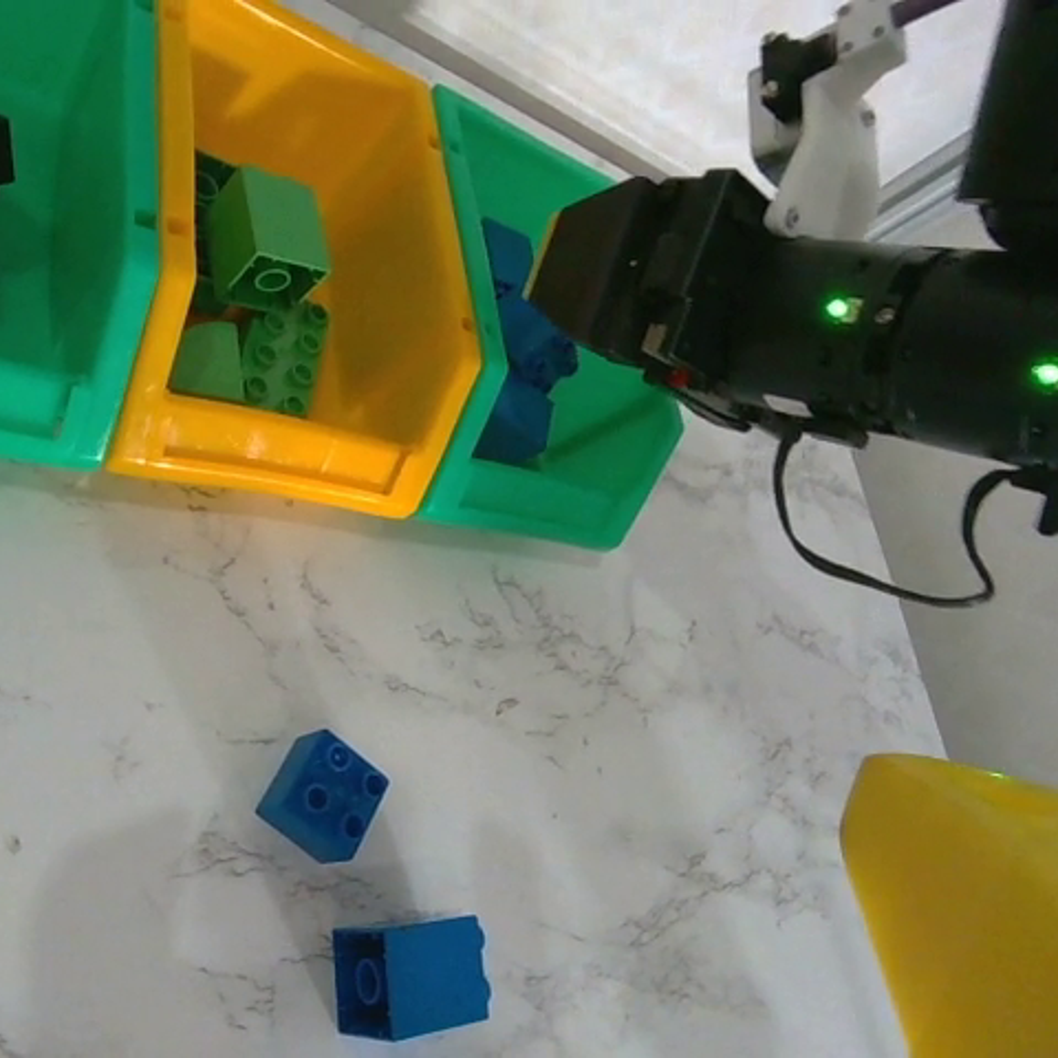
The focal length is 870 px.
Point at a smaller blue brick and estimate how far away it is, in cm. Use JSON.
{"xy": [325, 794], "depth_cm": 28.0}
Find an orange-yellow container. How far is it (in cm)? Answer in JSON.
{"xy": [281, 98], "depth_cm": 34.4}
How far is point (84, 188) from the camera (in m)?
0.286
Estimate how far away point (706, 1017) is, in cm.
37.6
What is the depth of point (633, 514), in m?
0.398
